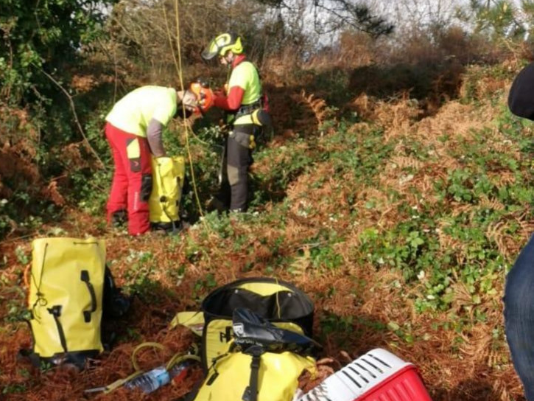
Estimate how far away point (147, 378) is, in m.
3.879
